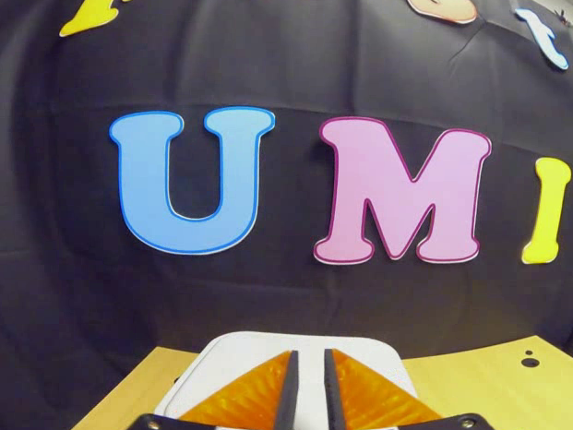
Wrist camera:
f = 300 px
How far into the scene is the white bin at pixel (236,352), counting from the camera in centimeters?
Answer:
28 centimeters
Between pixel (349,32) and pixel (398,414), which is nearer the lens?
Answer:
pixel (398,414)
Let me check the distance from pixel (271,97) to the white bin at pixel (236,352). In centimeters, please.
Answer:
48 centimeters
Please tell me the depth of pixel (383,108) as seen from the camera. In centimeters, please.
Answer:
51 centimeters
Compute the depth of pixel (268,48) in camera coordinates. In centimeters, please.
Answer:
50 centimeters
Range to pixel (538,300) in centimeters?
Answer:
55 centimeters
